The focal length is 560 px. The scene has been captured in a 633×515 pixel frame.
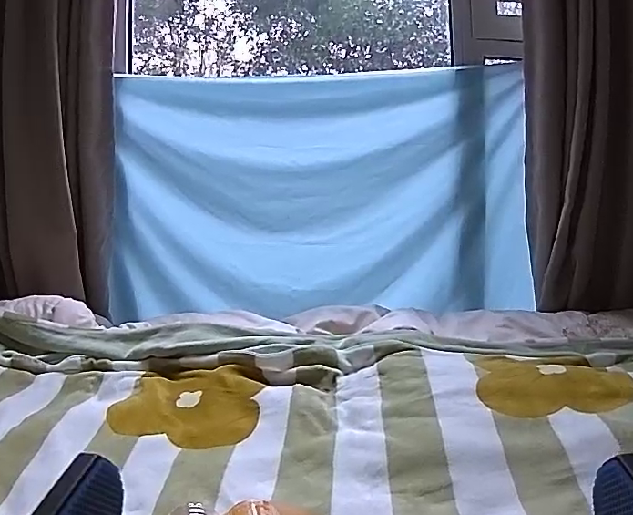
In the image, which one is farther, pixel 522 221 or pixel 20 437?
pixel 522 221

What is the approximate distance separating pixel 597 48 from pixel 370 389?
0.881 m

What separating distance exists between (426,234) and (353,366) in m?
0.570

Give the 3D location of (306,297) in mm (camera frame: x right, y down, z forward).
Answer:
(-25, 101, 1416)

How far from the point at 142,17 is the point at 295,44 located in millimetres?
426

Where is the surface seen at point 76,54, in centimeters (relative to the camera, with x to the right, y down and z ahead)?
(-56.9, -48.5, 117.6)

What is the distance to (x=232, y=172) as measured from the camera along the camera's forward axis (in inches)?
54.46

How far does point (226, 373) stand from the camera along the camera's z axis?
2.917ft

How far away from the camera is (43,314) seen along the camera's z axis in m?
1.049

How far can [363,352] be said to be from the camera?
3.030 feet

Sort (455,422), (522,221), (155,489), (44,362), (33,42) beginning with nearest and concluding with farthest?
(155,489) → (455,422) → (44,362) → (33,42) → (522,221)

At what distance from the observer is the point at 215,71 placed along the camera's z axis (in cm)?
138.5

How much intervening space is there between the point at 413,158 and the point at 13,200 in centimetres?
97.3

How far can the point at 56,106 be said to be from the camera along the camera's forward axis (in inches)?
45.53

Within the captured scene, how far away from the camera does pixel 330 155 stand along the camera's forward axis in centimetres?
136.5

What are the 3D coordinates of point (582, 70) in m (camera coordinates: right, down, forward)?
(0.570, -0.419, 1.078)

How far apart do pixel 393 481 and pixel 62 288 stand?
38.03 inches

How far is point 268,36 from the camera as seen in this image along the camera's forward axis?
1.364 metres

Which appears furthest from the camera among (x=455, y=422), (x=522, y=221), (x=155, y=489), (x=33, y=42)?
(x=522, y=221)

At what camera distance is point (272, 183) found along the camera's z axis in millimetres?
1382

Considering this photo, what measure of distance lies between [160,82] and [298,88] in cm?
35.2

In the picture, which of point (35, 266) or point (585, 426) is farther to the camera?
point (35, 266)

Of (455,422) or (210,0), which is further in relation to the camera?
(210,0)
